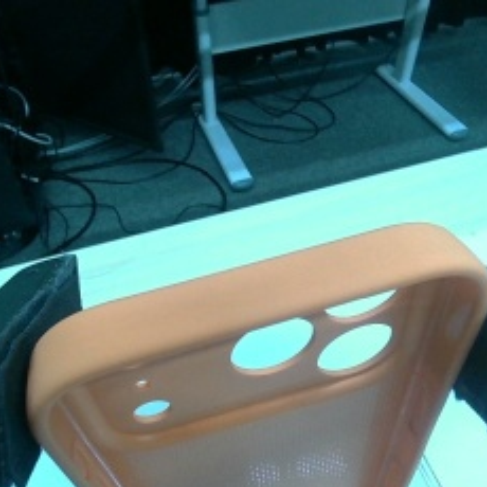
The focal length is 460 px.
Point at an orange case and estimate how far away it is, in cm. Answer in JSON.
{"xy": [286, 435], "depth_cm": 9.7}
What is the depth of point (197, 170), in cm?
145.5
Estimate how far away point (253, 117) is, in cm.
162.5
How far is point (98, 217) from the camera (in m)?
1.343
